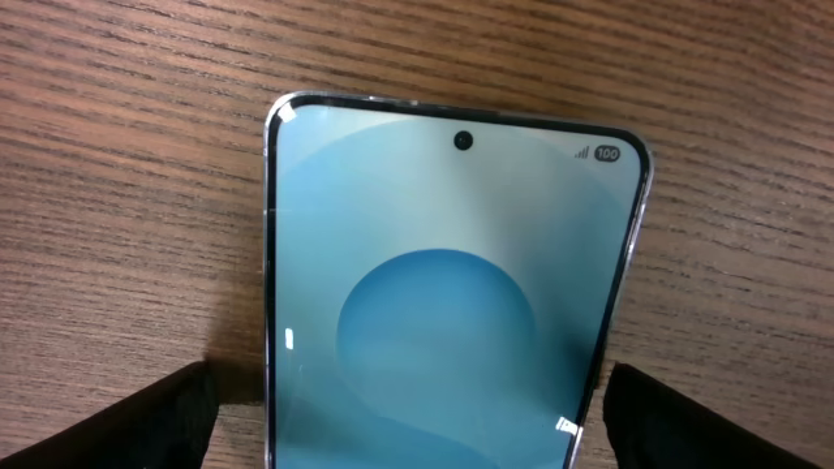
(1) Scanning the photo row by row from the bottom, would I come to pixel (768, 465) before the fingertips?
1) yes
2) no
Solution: 1) yes
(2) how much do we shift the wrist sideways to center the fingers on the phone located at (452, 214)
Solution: 0.8 cm to the right
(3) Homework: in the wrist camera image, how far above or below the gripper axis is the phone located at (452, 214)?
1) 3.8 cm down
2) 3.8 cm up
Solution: 2) 3.8 cm up
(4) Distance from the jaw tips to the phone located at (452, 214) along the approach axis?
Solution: 0.9 cm
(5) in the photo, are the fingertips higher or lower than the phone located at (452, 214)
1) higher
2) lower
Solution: 2) lower
